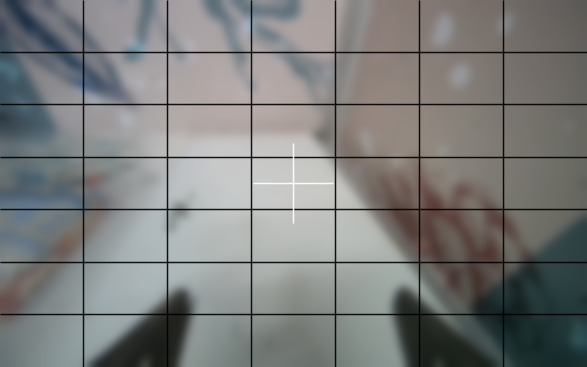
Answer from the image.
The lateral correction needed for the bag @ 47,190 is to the left.
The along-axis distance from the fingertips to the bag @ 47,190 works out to 5.5 inches.
